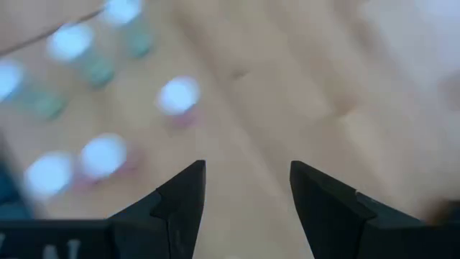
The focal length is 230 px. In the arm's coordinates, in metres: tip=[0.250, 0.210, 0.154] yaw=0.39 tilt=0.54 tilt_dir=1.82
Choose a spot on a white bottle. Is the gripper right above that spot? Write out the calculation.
White bottle: at (122, 13)
Spot straight below the gripper: (229, 170)
Error right in the picture ~ -0.091 m
Error up in the picture ~ 0.122 m
Picture right, in the arm's axes = (cos(yaw), sin(yaw)) = (cos(0.39), sin(0.39)) = (0.925, 0.380)
Picture up, in the arm's axes = (-sin(yaw), cos(yaw)) = (-0.380, 0.925)
Move = error right * picture right + error up * picture up = -0.091 * (0.925, 0.380) + 0.122 * (-0.380, 0.925) = (-0.131, 0.078) m
Goal = tip + move = (0.250, 0.210) + (-0.131, 0.078) = (0.119, 0.288) m
Length of the move = sqrt((-0.131)**2 + 0.078**2) = 0.152 m
Lined up (within 0.02 m)? 0.152 >= 0.02, so no
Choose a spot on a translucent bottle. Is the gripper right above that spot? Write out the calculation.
Translucent bottle: at (72, 50)
Spot straight below the gripper: (229, 170)
Error right in the picture ~ -0.123 m
Error up in the picture ~ 0.088 m
Picture right, in the arm's axes = (cos(yaw), sin(yaw)) = (cos(0.39), sin(0.39)) = (0.925, 0.380)
Picture up, in the arm's axes = (-sin(yaw), cos(yaw)) = (-0.380, 0.925)
Move = error right * picture right + error up * picture up = -0.123 * (0.925, 0.380) + 0.088 * (-0.380, 0.925) = (-0.147, 0.035) m
Goal = tip + move = (0.250, 0.210) + (-0.147, 0.035) = (0.103, 0.245) m
Length of the move = sqrt((-0.147)**2 + 0.035**2) = 0.151 m
Lined up (within 0.02 m)? 0.151 >= 0.02, so no
